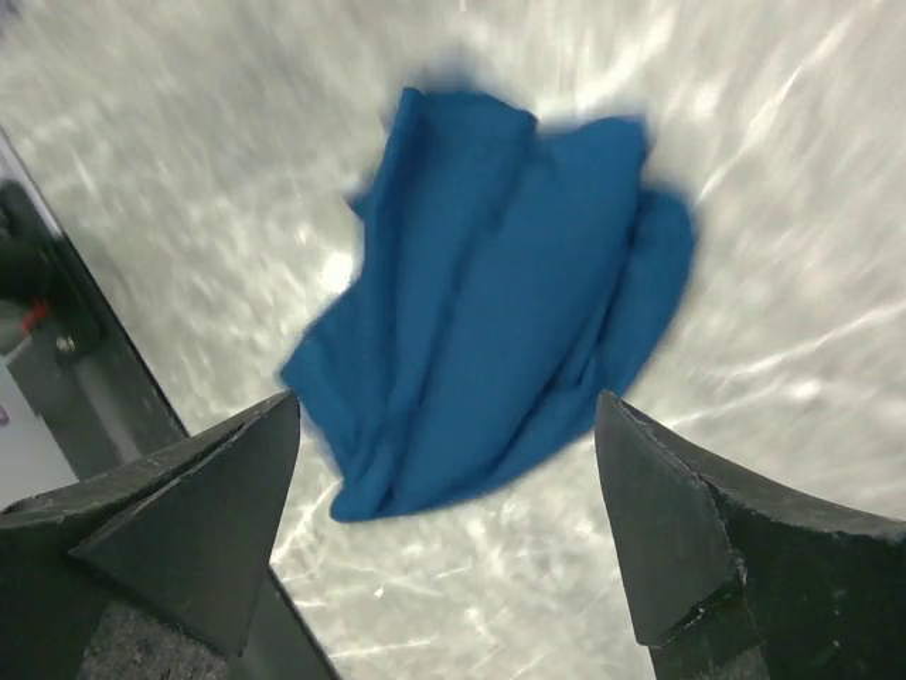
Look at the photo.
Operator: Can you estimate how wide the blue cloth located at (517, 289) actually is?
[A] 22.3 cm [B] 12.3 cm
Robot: [A]
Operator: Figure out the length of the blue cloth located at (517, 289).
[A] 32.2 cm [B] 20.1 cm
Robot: [A]
